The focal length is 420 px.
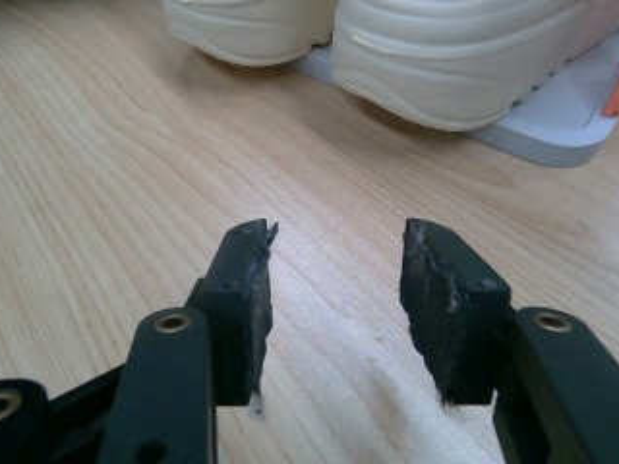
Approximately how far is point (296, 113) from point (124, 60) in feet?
0.408

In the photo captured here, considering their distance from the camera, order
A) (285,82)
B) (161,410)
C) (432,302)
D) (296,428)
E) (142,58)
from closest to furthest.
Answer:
(161,410) < (432,302) < (296,428) < (285,82) < (142,58)

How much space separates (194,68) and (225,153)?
3.15 inches

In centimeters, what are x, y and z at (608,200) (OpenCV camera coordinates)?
(12.3, -1.3, 17.4)

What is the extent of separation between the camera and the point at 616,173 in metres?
0.182

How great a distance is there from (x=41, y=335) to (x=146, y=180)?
0.260 ft

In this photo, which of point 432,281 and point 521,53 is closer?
point 432,281

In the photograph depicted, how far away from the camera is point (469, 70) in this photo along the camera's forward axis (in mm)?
157

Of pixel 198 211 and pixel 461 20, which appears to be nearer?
pixel 461 20

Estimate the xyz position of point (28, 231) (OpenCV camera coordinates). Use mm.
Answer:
(-125, 0, 183)

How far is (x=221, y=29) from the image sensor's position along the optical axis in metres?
0.196

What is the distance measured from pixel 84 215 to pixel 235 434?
11.9 cm

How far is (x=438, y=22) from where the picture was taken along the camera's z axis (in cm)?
14.7

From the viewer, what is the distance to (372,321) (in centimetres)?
14.9

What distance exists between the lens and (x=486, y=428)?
0.126m

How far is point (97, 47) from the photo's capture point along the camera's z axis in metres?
0.272

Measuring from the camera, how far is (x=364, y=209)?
17.8 cm
